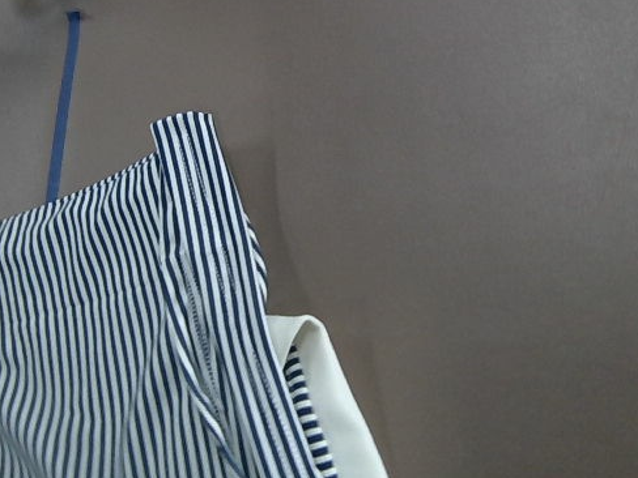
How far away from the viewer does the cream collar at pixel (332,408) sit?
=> 29.6 cm
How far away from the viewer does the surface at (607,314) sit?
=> 27.9 cm
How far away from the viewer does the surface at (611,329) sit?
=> 27.7 cm
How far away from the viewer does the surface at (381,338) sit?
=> 31.1 cm
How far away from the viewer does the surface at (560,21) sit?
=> 32.7 cm
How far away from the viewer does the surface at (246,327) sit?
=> 31.0 cm
